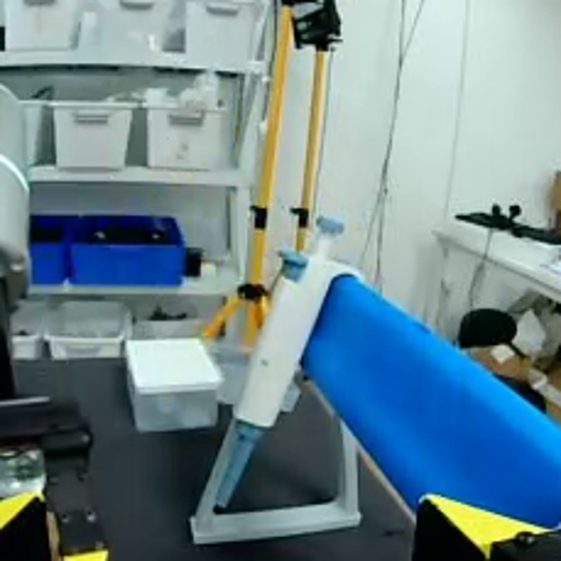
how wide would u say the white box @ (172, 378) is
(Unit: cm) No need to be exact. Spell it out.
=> Eleven centimetres
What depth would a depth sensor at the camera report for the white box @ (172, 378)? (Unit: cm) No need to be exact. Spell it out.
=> Sixty-one centimetres
